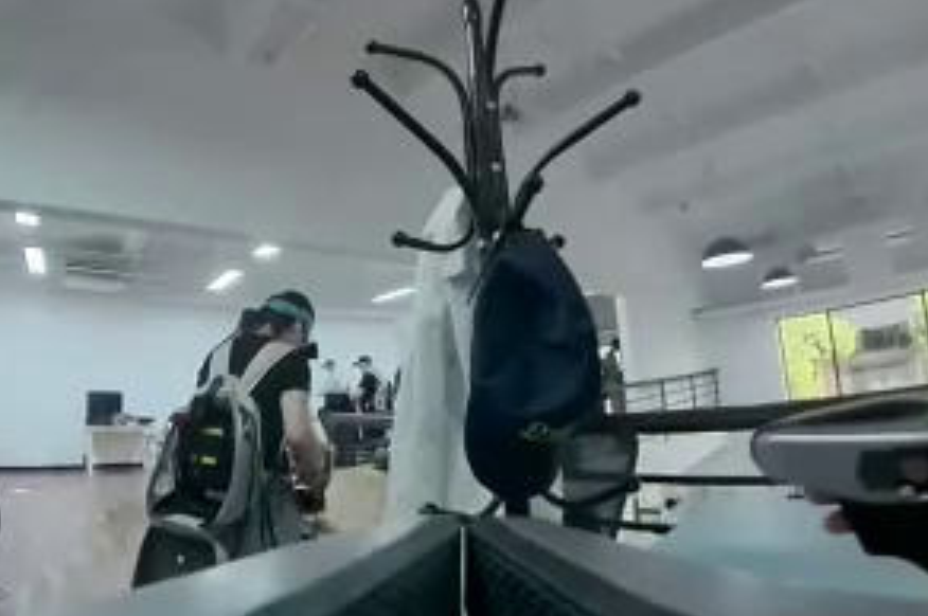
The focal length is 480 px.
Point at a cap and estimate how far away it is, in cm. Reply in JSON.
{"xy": [535, 376], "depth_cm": 46.0}
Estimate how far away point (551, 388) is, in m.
0.451
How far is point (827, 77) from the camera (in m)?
3.735
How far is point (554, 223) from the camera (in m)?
5.118
